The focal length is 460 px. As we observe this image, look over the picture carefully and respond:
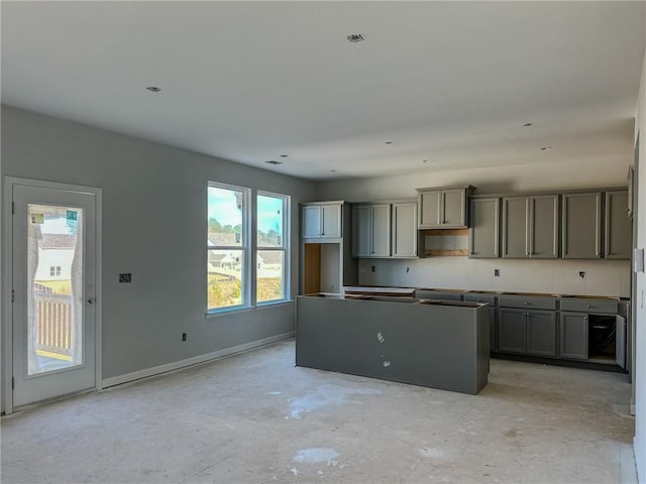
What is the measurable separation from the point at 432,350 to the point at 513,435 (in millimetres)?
1337

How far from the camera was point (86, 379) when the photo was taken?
4621 mm

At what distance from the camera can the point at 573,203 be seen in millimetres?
5938

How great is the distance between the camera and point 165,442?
11.3 feet

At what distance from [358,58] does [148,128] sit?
269 cm

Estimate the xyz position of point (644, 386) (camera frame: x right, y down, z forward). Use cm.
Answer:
(186, 84, 264)

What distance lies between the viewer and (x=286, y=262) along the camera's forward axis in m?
7.62

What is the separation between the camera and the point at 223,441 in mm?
3473

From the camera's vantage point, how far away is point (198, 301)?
19.4ft

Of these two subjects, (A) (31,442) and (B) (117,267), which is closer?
(A) (31,442)

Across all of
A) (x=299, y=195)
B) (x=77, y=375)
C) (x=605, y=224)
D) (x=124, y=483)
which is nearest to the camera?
(x=124, y=483)

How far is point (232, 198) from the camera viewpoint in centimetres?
659

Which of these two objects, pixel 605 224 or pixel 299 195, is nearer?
pixel 605 224

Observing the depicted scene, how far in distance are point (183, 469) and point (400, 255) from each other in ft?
16.2

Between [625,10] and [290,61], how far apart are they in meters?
1.91

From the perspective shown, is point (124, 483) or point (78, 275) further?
point (78, 275)

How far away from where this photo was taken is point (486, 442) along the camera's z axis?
11.4 feet

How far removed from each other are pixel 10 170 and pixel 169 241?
1.84 metres

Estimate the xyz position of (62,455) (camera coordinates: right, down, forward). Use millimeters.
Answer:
(-1851, 1514, 3236)

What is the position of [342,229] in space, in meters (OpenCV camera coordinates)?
(0.32, -0.21, 7.52)

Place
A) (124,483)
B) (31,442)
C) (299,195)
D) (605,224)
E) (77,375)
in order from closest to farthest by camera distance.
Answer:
(124,483) < (31,442) < (77,375) < (605,224) < (299,195)

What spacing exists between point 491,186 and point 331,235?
8.53 feet

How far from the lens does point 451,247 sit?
279 inches
